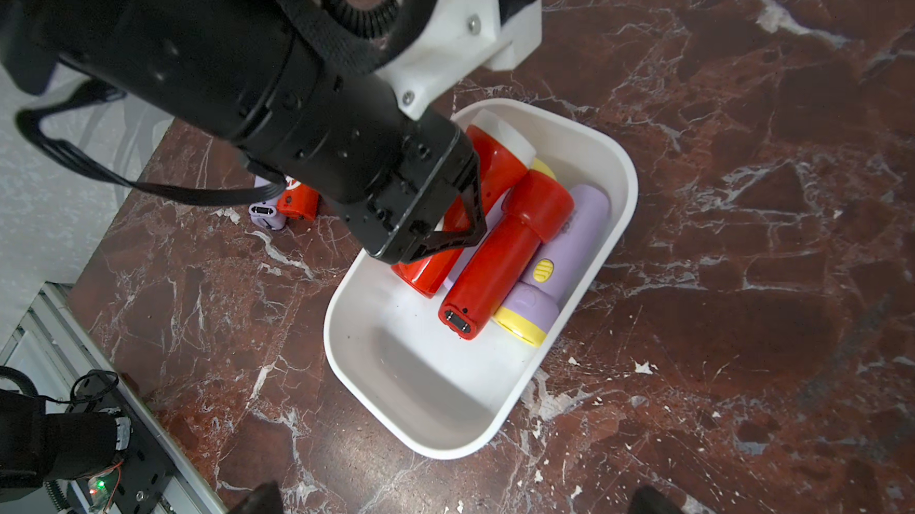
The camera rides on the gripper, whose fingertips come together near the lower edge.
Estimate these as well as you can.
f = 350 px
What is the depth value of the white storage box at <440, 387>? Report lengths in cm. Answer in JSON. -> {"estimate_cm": 30.9}
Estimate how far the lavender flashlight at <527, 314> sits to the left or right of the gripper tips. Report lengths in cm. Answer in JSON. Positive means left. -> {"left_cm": -5.4}
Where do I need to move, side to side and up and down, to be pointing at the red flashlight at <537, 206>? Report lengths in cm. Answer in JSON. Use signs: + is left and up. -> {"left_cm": -5.9, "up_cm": 3.3}
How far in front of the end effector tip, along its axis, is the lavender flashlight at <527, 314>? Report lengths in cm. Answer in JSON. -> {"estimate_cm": 16.4}
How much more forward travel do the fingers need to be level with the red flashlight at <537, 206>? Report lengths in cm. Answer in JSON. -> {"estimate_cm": 18.5}
